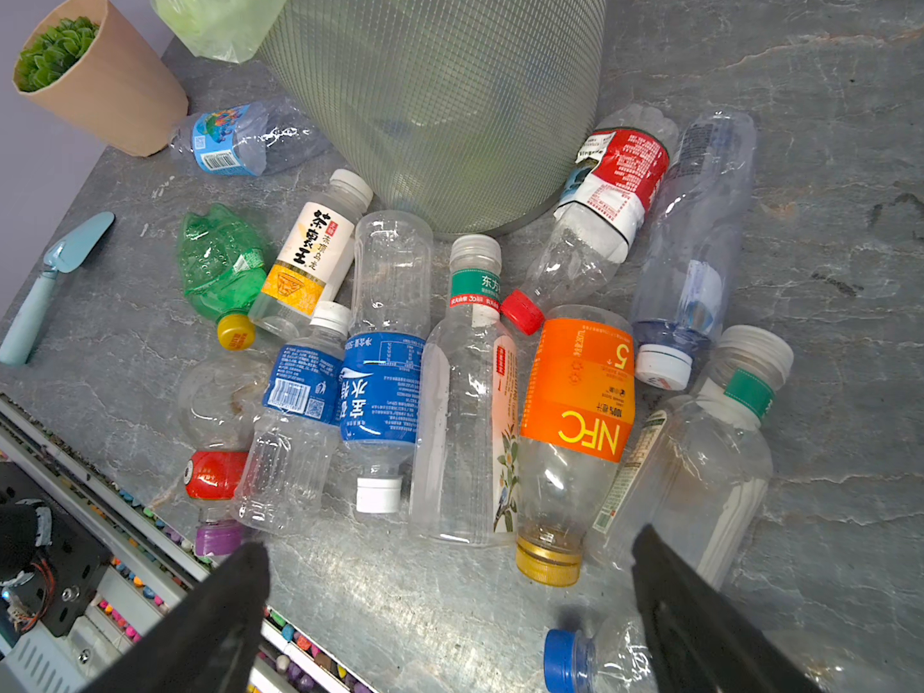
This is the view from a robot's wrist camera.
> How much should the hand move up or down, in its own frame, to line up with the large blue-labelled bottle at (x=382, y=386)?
down: 8.4 cm
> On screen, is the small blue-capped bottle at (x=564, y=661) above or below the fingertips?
below
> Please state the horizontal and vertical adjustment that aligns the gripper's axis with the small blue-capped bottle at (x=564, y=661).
right: 6.6 cm, down: 18.2 cm
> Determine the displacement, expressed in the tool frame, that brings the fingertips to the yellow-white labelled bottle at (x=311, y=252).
left: 11.4 cm, down: 3.0 cm, forward: 29.1 cm
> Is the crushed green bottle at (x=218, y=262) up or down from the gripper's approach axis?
down
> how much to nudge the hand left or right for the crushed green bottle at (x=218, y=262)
left: 22.5 cm
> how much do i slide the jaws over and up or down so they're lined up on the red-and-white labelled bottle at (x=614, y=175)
right: 11.8 cm, up: 3.6 cm
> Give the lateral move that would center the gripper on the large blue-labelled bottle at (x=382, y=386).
left: 4.4 cm
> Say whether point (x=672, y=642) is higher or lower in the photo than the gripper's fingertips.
lower
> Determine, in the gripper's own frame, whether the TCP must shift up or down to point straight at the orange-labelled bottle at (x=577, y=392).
down
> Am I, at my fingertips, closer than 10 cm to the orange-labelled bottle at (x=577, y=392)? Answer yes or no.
no
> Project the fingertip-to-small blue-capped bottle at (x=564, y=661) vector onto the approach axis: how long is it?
7.3 cm
